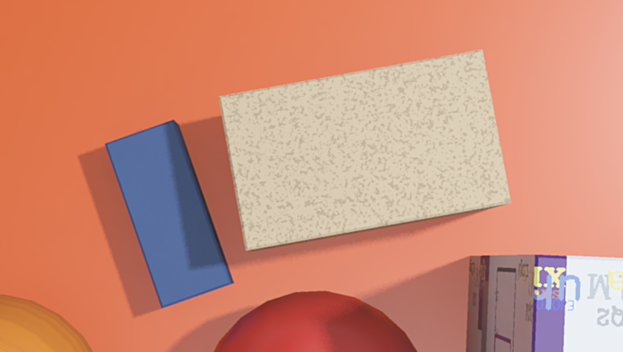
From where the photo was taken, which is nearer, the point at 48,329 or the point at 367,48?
the point at 48,329

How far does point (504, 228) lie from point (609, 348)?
16.5cm

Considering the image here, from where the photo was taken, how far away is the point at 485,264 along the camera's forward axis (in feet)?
1.616

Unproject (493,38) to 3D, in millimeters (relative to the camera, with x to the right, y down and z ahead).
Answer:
(65, -49, 548)

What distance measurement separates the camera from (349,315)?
19.17 inches

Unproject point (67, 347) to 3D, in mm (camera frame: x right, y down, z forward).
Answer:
(-78, 55, 490)

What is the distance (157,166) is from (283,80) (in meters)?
0.058

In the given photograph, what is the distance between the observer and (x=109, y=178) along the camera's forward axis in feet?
1.788

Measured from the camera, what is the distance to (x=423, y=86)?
0.487 m

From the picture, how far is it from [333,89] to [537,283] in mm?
128

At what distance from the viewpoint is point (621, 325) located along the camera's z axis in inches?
15.01

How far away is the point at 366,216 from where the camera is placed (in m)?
0.485

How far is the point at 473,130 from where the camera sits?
48.6 cm

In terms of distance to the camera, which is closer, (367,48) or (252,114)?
(252,114)

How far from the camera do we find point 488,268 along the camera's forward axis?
1.587 feet

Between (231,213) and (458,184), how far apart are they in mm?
96

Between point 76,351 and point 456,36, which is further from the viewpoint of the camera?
point 456,36

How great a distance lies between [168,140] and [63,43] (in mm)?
58

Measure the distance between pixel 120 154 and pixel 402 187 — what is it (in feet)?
0.336

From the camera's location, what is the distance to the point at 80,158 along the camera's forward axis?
0.545m

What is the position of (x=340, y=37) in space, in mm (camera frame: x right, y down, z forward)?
(10, -50, 548)
